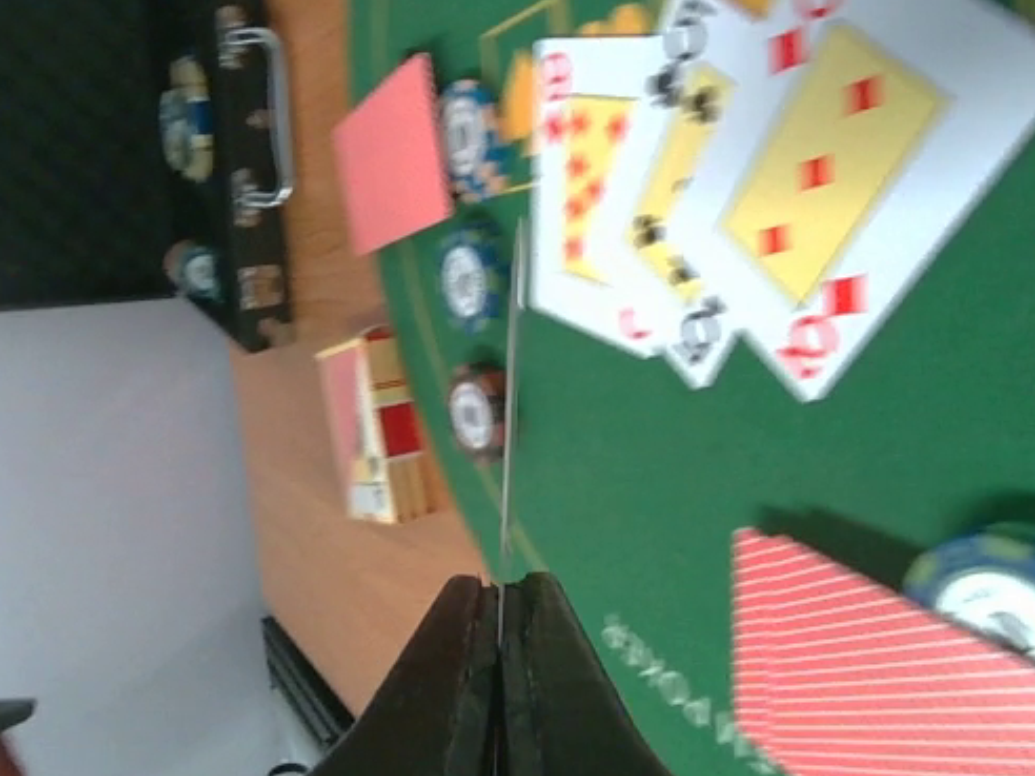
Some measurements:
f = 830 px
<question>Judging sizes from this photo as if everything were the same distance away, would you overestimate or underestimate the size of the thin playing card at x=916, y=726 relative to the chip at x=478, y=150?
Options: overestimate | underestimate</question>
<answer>overestimate</answer>
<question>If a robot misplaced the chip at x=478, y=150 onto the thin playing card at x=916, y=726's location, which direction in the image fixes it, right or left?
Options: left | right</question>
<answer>left</answer>
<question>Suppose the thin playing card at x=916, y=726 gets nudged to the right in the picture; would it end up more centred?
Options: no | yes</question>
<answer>no</answer>
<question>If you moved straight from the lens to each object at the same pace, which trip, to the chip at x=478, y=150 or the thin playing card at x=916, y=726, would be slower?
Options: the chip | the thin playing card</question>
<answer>the chip</answer>
